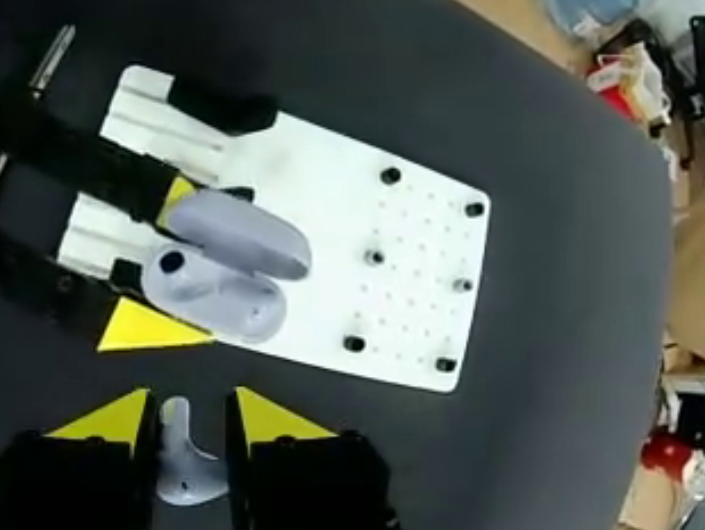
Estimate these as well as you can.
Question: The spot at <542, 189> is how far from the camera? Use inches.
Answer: 16.8

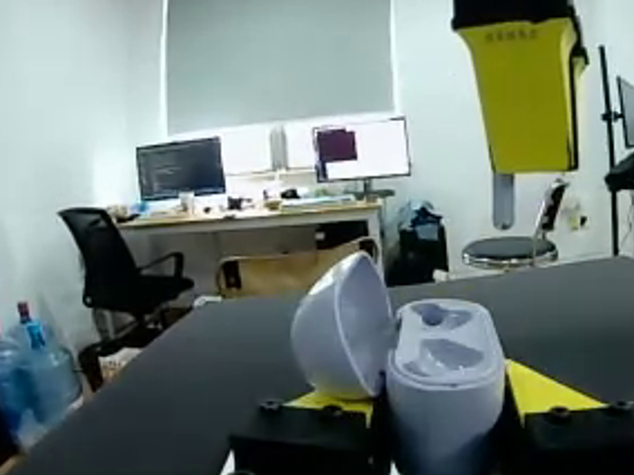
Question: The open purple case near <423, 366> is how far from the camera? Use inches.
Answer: 3.6

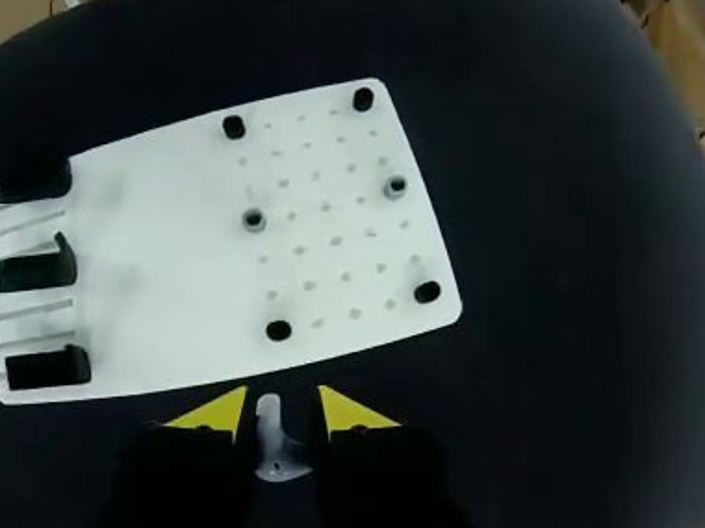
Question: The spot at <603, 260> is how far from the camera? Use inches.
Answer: 9.2

